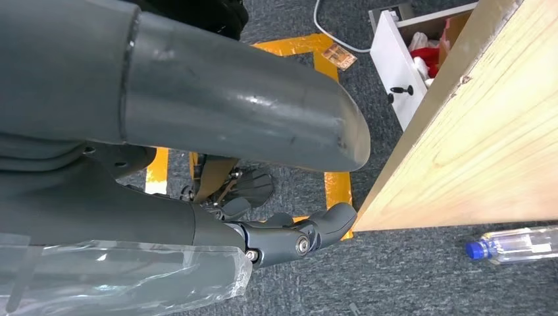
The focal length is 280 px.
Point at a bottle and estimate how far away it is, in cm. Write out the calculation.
Location: (522, 245)
Edges: (510, 230), (514, 262)
Size in pixels = sqrt((514 - 510)**2 + (262 - 230)**2) = 32 px
Real size ~ 5.6 cm
Depth = focal length * real size / size in pixels = 280 * 5.6 / 32 = 49.0 cm
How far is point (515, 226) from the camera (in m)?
0.55
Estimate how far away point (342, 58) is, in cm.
73.2
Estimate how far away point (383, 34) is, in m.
0.62
